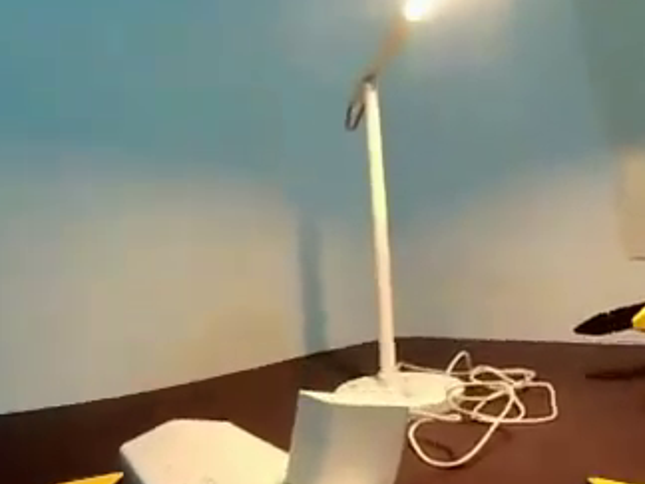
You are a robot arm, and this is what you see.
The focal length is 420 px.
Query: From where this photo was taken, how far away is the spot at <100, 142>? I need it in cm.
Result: 55.3 centimetres
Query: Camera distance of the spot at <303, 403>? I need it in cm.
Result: 20.3 centimetres
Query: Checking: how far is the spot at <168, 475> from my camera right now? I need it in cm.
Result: 21.8 centimetres
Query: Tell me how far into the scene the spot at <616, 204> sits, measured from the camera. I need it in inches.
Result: 22.2 inches
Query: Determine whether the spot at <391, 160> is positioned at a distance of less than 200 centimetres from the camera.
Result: yes
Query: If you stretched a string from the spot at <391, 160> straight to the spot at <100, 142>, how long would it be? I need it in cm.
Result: 64.1 centimetres
